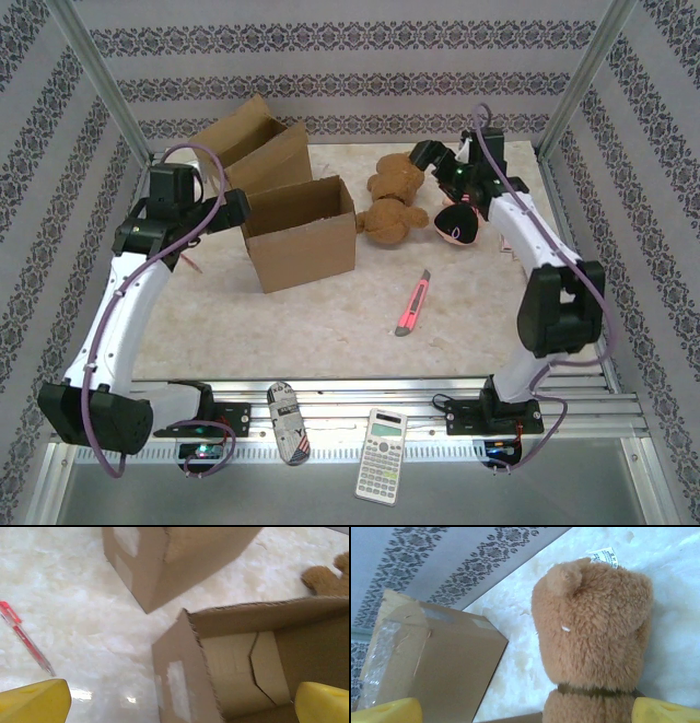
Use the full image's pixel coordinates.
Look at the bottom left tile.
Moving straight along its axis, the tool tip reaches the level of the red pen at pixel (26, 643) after 19 cm.
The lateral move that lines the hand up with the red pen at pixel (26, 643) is 22 cm to the left.
